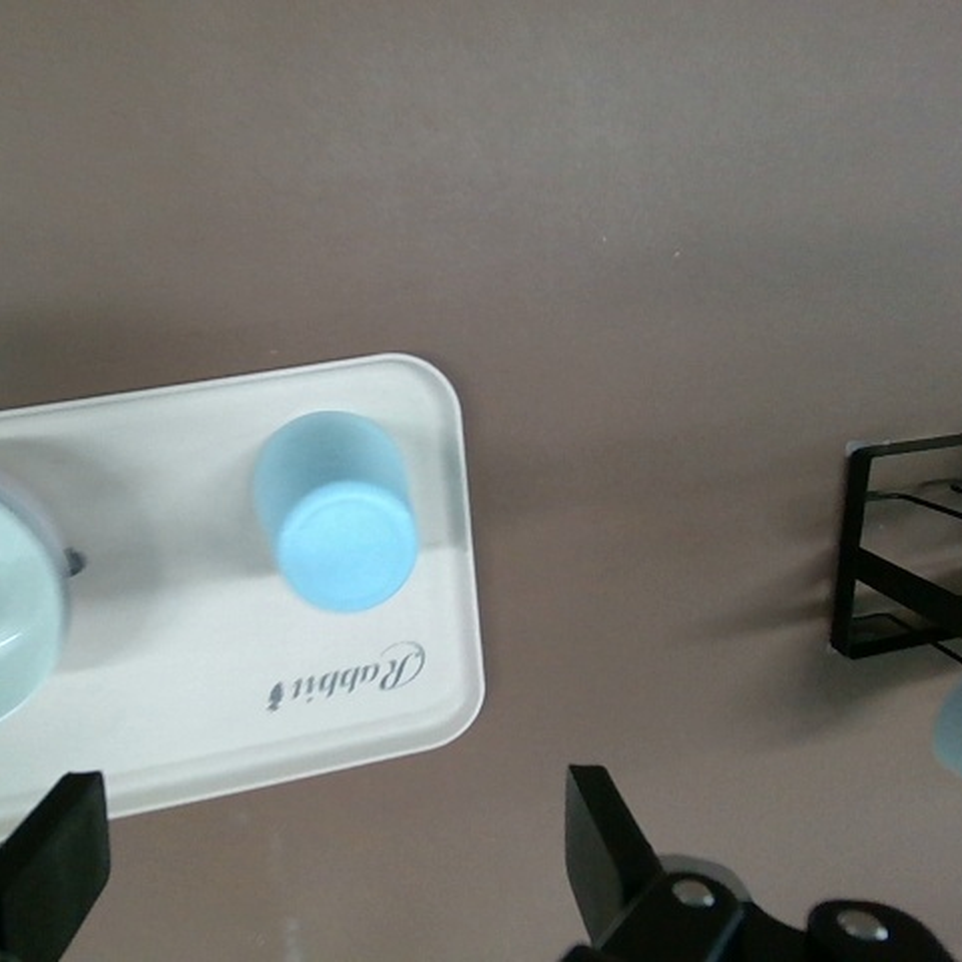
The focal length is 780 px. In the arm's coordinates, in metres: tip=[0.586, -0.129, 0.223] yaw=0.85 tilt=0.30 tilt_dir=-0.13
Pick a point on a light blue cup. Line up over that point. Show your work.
Light blue cup: at (331, 490)
Going straight down, the gripper lands at: (298, 537)
Offset right in the picture: about 0.014 m
Offset up in the picture: about 0.018 m
Picture right, in the arm's axes = (cos(yaw), sin(yaw)) = (cos(0.85), sin(0.85)) = (0.660, 0.751)
Picture up, in the arm's axes = (-sin(yaw), cos(yaw)) = (-0.751, 0.660)
Move = offset right * picture right + offset up * picture up = 0.014 * (0.660, 0.751) + 0.018 * (-0.751, 0.660) = (-0.004, 0.022) m
Goal = tip + move = (0.586, -0.129) + (-0.004, 0.022) = (0.582, -0.107) m
Length of the move = sqrt((-0.004)^2 + 0.022^2) = 0.022 m
Lined up already (within 0.02 m)? 0.022 >= 0.02, so no
